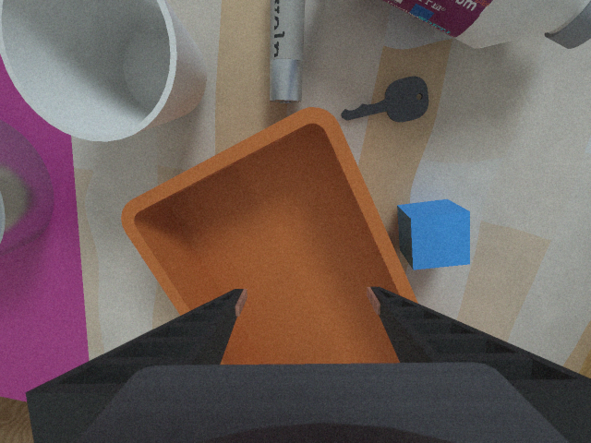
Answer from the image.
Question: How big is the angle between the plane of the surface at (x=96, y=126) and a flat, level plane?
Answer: Approximately 80°.

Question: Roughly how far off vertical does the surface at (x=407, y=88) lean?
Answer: Approximately 90°.

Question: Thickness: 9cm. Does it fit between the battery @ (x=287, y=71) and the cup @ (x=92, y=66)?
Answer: No.

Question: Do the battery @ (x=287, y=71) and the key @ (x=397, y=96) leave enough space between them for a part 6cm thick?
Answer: No.

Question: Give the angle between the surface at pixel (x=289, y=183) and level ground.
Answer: Approximately 0°.

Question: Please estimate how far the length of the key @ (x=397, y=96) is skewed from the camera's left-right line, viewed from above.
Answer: Approximately 13°.

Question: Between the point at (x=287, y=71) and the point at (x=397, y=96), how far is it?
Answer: Approximately 7cm.

